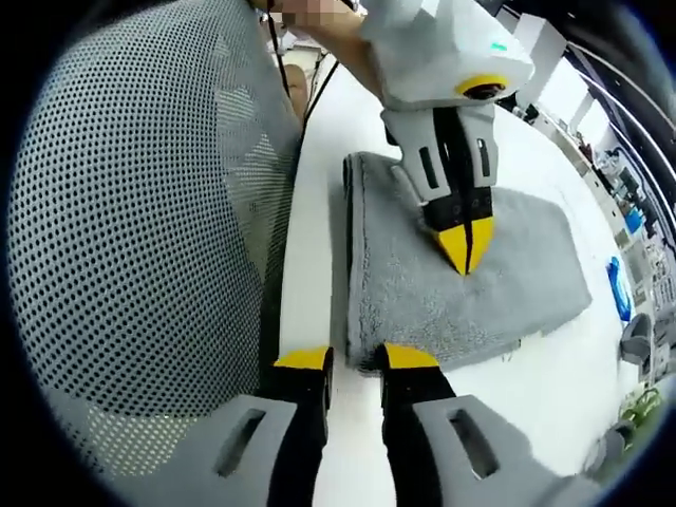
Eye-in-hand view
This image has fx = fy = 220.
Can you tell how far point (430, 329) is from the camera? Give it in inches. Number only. 5.1
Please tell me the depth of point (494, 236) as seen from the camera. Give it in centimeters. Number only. 18.2
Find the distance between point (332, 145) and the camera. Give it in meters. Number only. 0.223
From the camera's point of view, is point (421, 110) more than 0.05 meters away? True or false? True
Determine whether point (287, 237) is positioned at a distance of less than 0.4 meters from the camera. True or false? True
